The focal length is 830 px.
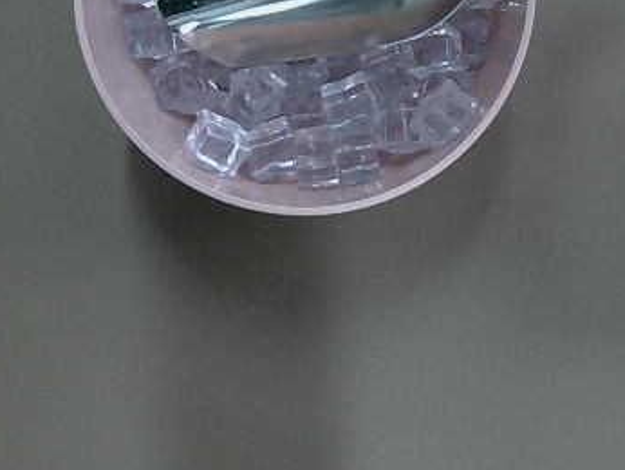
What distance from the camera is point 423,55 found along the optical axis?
1.264ft

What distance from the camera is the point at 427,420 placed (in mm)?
443

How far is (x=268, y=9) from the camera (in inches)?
14.21

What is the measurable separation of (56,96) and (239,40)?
0.142 metres

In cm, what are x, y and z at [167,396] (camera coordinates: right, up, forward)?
(-7.6, -8.6, 46.0)

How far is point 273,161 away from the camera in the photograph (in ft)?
1.318

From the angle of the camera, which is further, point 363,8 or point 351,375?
point 351,375

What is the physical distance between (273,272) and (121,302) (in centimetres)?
8.3

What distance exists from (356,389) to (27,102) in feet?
0.774

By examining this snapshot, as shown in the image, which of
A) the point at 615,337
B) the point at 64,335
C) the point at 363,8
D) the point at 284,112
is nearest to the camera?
the point at 363,8

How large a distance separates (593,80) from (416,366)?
182 mm

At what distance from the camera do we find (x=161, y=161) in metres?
0.367

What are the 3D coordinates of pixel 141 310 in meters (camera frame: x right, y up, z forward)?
(-0.090, -0.040, 0.463)

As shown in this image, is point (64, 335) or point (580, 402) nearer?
point (580, 402)

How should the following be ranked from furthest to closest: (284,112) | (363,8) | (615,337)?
(615,337), (284,112), (363,8)

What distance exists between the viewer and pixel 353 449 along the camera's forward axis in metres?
0.447

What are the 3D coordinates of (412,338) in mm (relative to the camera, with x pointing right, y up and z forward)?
(54, -56, 445)

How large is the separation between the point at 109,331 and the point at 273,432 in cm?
10.3

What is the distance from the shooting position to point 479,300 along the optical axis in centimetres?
44.1

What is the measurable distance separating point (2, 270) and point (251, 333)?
13.8 centimetres

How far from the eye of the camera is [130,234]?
0.465m

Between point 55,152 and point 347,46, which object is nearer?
point 347,46

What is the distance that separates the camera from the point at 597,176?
0.435m
